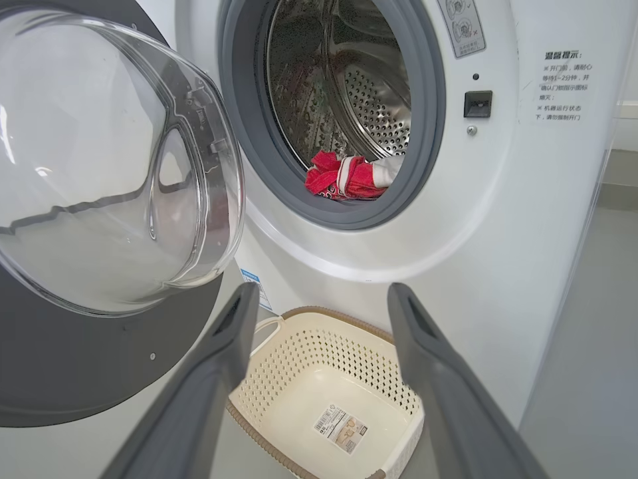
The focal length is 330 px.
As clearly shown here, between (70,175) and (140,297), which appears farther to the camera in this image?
(140,297)

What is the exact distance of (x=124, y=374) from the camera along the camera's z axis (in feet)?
1.060

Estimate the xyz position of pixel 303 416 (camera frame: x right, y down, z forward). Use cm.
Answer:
(-2.9, 32.1, 56.7)

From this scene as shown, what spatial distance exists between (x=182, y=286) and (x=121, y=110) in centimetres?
18.3

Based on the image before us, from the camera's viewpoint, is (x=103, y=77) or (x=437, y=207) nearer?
(x=103, y=77)

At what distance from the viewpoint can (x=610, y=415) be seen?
0.475m

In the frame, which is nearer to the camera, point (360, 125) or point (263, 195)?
point (263, 195)

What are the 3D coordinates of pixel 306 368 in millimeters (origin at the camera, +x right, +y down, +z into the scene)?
(-28, 261, 640)

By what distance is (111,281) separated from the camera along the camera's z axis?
29.1cm

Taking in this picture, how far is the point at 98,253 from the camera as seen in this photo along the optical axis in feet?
0.909

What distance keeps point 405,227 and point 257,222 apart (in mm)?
295

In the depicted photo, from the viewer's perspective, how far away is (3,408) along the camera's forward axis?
22.1 centimetres

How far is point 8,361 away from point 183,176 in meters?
0.225

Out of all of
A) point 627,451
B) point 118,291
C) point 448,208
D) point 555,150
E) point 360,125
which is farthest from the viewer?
point 360,125

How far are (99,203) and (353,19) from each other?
651mm

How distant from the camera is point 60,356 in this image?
26.0cm

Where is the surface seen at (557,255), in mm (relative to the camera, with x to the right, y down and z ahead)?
(216, 14, 296)

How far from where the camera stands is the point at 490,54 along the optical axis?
0.274m

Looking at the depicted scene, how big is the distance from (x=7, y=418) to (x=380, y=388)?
50.3 centimetres

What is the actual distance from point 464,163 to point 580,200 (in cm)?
10.3

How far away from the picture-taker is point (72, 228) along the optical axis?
261mm

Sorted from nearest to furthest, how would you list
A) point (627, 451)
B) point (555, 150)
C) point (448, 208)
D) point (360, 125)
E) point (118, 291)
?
point (555, 150), point (118, 291), point (448, 208), point (627, 451), point (360, 125)

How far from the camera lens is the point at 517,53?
25.6 cm
